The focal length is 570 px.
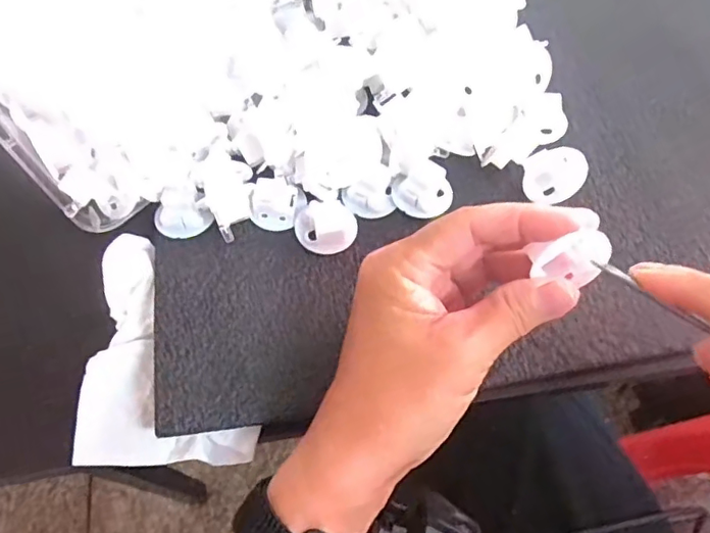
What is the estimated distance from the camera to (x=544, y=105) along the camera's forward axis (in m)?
0.336

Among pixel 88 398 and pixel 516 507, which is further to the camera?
pixel 516 507

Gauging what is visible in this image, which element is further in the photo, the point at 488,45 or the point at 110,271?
the point at 488,45

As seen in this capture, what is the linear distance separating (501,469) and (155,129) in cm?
32.2

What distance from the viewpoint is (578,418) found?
1.343 feet

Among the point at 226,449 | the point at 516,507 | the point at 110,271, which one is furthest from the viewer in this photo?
the point at 516,507

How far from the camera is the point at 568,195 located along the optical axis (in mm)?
309

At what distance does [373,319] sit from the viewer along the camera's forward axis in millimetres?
232

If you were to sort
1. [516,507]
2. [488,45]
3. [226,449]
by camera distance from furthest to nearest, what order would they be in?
[516,507], [488,45], [226,449]

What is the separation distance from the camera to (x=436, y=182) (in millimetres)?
315

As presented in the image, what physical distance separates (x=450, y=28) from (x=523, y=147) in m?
0.090

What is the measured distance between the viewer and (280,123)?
323 millimetres

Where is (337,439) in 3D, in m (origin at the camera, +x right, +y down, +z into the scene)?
(-0.007, 0.068, 0.225)

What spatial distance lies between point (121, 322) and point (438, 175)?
18.5 centimetres

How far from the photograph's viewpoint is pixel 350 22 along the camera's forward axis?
0.348 metres

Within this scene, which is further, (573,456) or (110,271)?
(573,456)

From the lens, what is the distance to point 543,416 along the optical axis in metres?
0.414

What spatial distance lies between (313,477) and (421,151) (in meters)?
0.177

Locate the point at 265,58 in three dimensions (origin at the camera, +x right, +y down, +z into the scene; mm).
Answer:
(-54, -125, 344)

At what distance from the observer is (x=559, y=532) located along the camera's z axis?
0.391 m

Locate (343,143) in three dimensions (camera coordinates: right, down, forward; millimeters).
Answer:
(-7, -68, 316)

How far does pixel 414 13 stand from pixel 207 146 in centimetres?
14.9

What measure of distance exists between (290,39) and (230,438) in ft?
0.773
